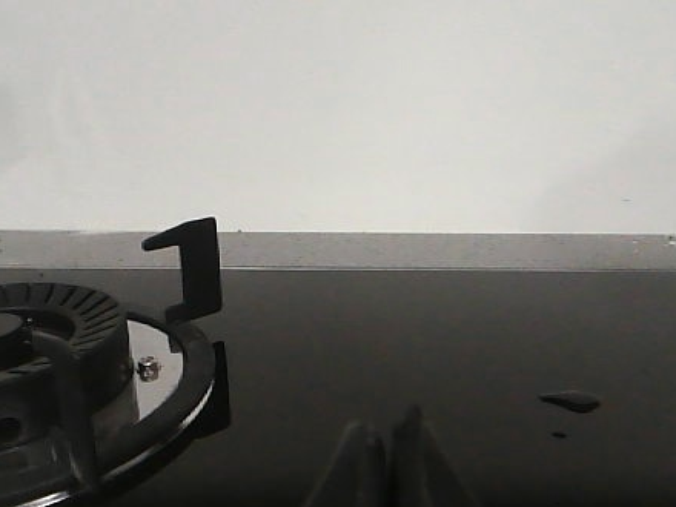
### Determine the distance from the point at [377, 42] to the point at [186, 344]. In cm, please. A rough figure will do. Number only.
26

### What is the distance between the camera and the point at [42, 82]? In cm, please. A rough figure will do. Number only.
55

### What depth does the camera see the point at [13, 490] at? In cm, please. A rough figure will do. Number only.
27

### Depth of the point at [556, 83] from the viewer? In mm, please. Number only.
523

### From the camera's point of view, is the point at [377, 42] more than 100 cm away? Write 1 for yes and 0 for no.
0

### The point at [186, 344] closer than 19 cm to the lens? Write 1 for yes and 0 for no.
0

